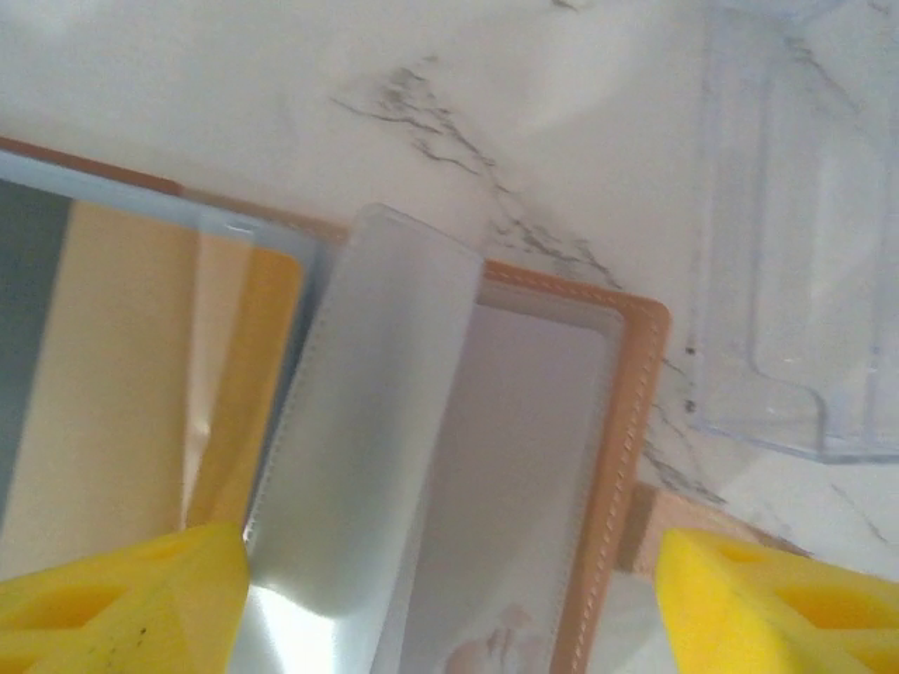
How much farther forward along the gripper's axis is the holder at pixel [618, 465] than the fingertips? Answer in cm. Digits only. 4
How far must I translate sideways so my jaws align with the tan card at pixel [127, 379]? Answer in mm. 53 left
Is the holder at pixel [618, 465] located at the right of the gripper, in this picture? yes
